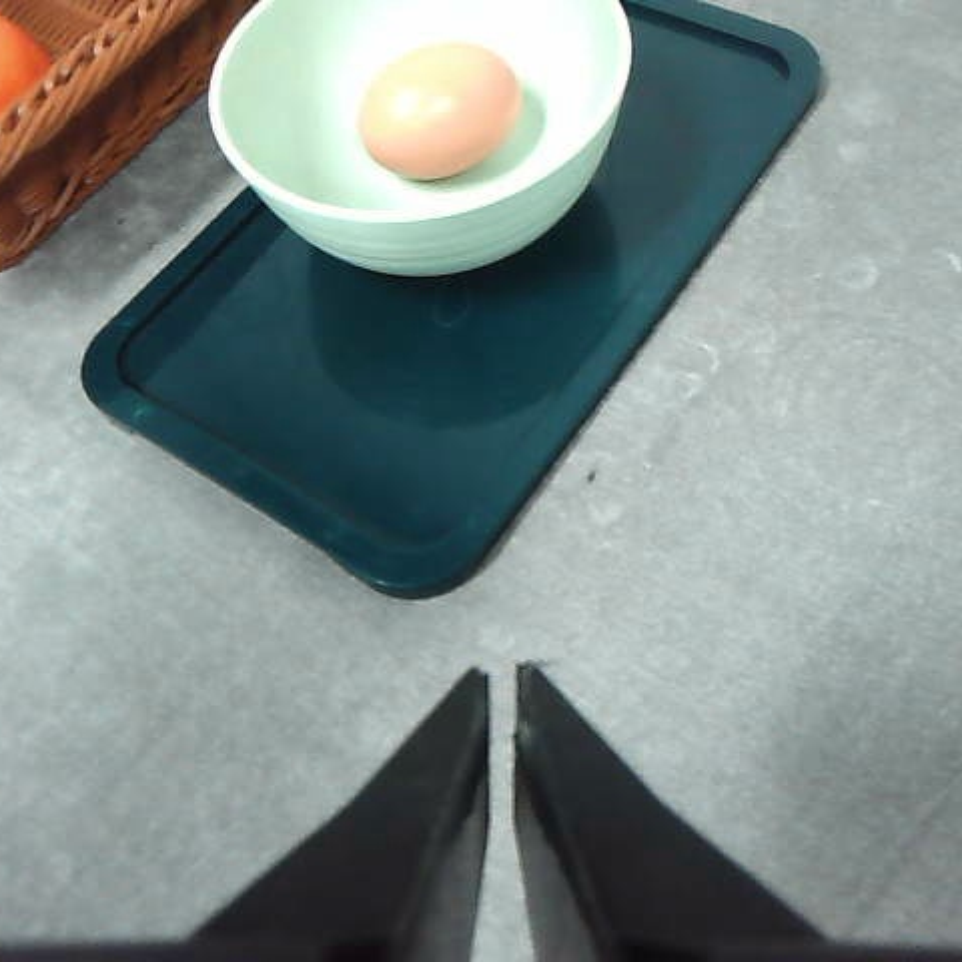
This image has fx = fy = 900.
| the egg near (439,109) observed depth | 11.8 inches |
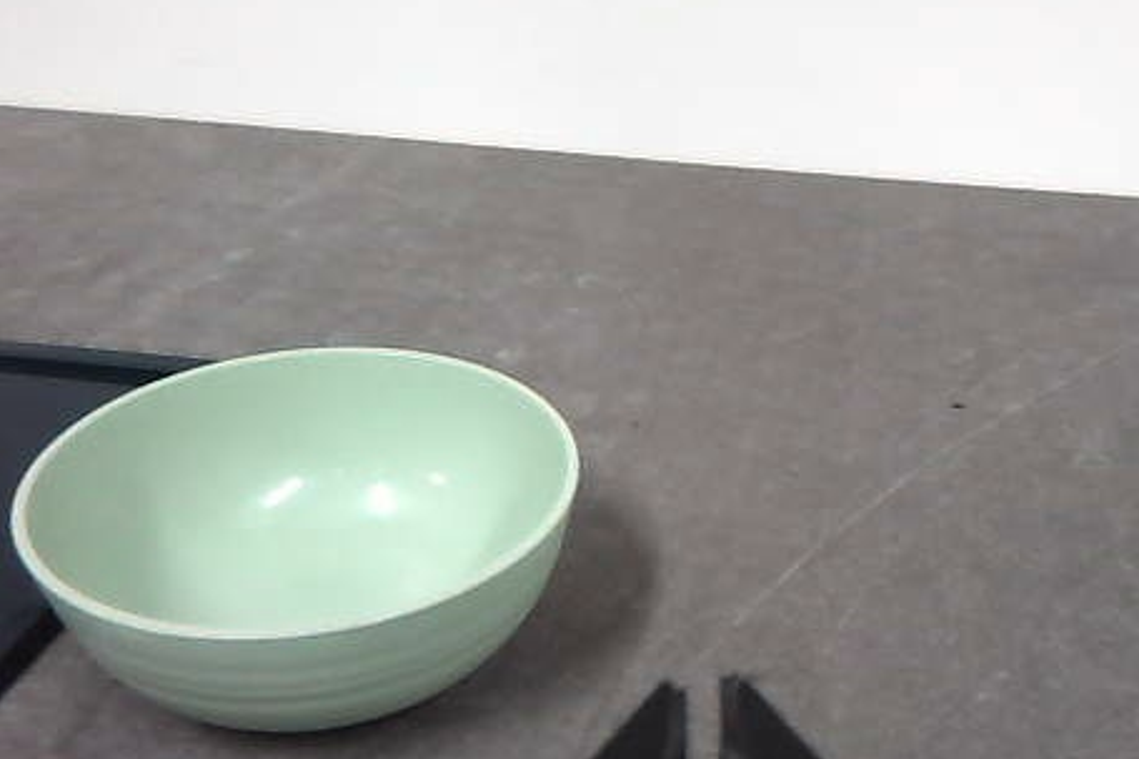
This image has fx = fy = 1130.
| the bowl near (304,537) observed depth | 14.0 inches |
